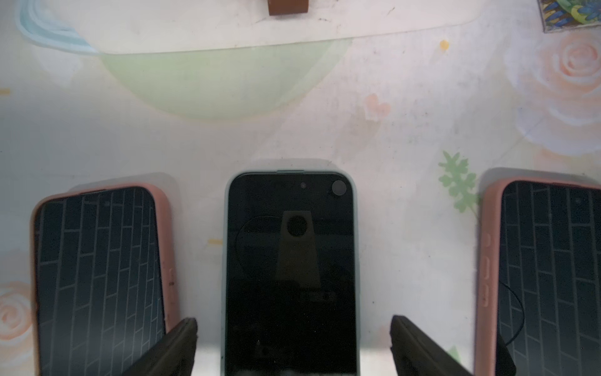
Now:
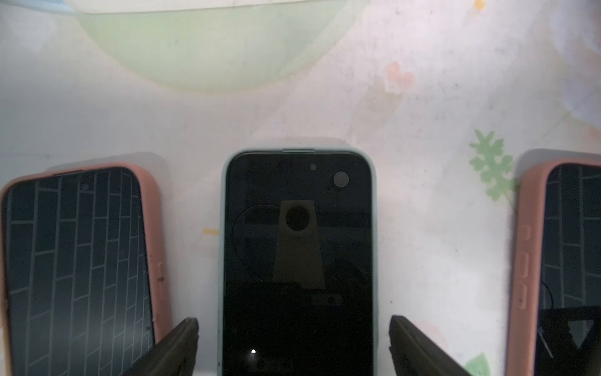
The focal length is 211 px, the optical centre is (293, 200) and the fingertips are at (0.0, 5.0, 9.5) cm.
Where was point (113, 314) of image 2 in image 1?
[134, 311]
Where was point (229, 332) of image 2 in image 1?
[231, 330]
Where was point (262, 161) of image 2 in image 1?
[259, 181]
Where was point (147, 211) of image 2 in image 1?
[161, 225]
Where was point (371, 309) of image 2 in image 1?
[354, 307]
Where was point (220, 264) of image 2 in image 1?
[223, 269]
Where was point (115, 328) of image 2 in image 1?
[136, 324]
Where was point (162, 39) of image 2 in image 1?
[174, 75]
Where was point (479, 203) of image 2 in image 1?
[448, 215]
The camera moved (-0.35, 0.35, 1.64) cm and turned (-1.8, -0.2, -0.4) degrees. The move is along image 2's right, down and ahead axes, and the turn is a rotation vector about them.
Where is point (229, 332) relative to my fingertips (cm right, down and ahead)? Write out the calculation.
Match in image 1: (231, 330)
Lens distortion: small
With the camera's turn undone = (231, 330) rotated by (1.8, 0.2, 0.4) degrees = (232, 320)
Shift in y = 320 - 332 = -12 px
Pixels from centre = 320 - 200 = 120 px
Depth = (focal length · move down - pixels from centre · move ahead) / shift = (211 · 0.35 - 120 · 1.64) / (-12) = (73.85 - 196.8) / (-12) = -122.95 / (-12) = 10.2 cm
Right of the camera ≈ -3.1 cm
Down from the camera ≈ 5.9 cm
From the fingertips = (right, down, depth) - fingertips = (-3.1, 5.9, 10.2) - (0.0, 5.0, 9.5) = (-3.1, 0.9, 0.7) cm
If I closed now, would that point be between the fingertips? maybe
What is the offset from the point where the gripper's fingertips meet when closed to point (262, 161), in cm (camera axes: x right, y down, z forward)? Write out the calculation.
Match in image 1: (259, 181)
Lens distortion: small, but non-square pixels can throw off triangulation
Estimated depth ≈ 10.2 cm
Right of the camera = (x - centre x) · depth / focal length = (262 - 293) · 10.2 / 211 = -1.5 cm
Down from the camera = (y - centre y) · depth / focal length = (161 - 200) · 10.2 / 211 = -1.9 cm
From the fingertips = (right, down, depth) - fingertips = (-1.5, -1.9, 10.2) - (0.0, 5.0, 9.5) = (-1.5, -6.9, 0.7) cm
If I closed now, would that point be between the fingertips? no
